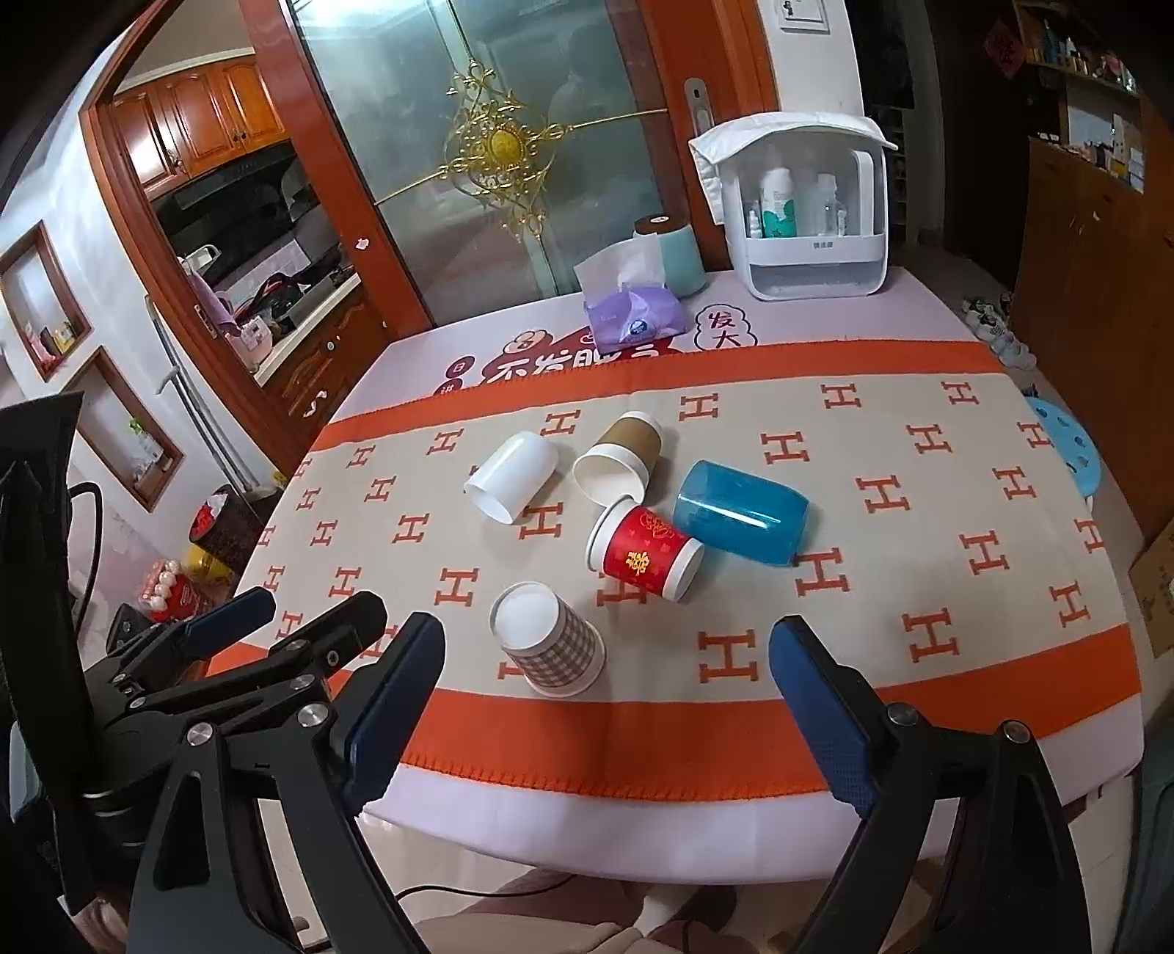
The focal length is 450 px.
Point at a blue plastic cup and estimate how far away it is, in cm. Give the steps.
Position in the image: (735, 511)
Endpoints: (678, 494), (802, 533)
Size in pixels = sqrt((802 - 678)^2 + (533 - 494)^2) = 130 px
Actual size: about 10.9 cm
Depth = focal length * actual size / size in pixels = 450 * 10.9 / 130 = 37.7 cm
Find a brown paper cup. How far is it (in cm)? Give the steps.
Position in the image: (617, 468)
Endpoints: (591, 499), (660, 430)
Size in pixels = sqrt((660 - 591)^2 + (499 - 430)^2) = 98 px
Actual size: about 10.0 cm
Depth = focal length * actual size / size in pixels = 450 * 10.0 / 98 = 45.9 cm
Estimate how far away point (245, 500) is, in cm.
128.5
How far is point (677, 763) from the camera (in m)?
0.295
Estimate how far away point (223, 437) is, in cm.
118.0
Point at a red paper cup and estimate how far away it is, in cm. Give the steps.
Position in the image: (633, 544)
Endpoints: (595, 526), (694, 575)
Size in pixels = sqrt((694 - 595)^2 + (575 - 526)^2) = 110 px
Actual size: about 8.8 cm
Depth = focal length * actual size / size in pixels = 450 * 8.8 / 110 = 36.0 cm
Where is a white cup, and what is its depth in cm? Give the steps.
Position in the image: (507, 481)
Endpoints: (483, 511), (541, 436)
Size in pixels = sqrt((541 - 483)^2 + (511 - 436)^2) = 95 px
Actual size: about 10.6 cm
Depth = focal length * actual size / size in pixels = 450 * 10.6 / 95 = 50.2 cm
